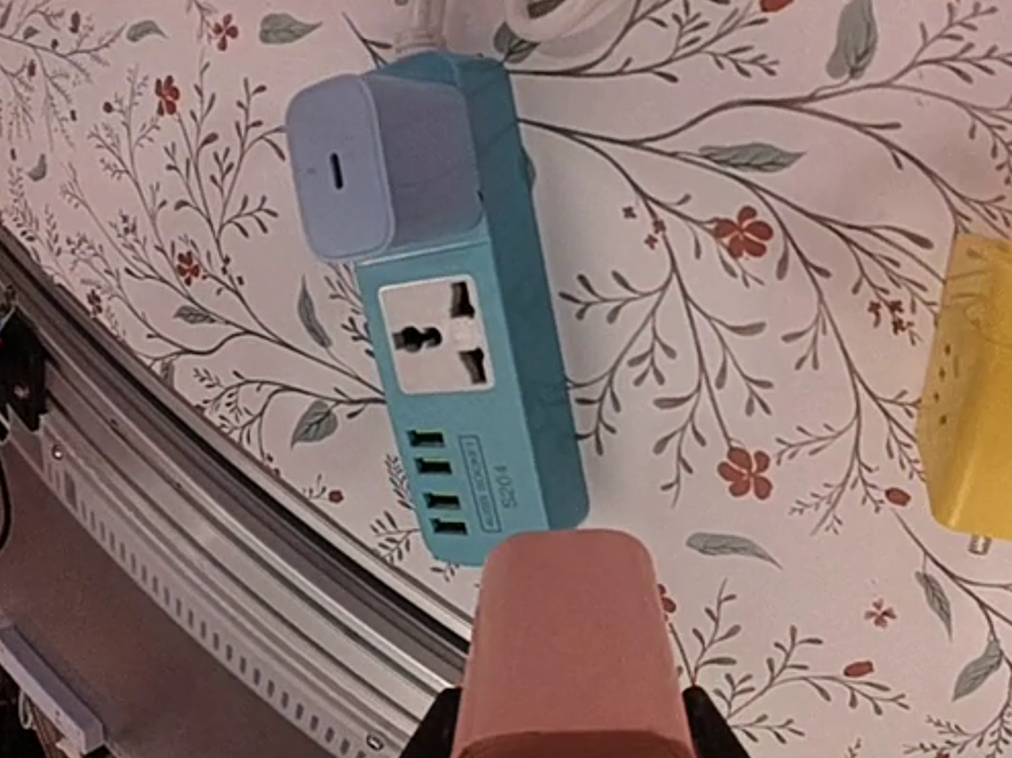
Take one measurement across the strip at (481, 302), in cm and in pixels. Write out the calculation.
True size ≈ 5.6 cm
Endpoints: (368, 326), (549, 289)
Apparent size = sqrt((549 - 368)^2 + (326 - 289)^2) = 185 px
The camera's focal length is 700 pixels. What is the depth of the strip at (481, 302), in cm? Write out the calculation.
Distance = focal length * true size / apparent size = 700 * 5.6 / 185 = 21.2 cm
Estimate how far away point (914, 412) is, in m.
0.186
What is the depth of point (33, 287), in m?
0.342
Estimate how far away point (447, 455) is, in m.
0.213
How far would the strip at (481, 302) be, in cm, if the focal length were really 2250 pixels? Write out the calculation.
Distance = focal length * true size / apparent size = 2250 * 5.6 / 185 = 68.1 cm
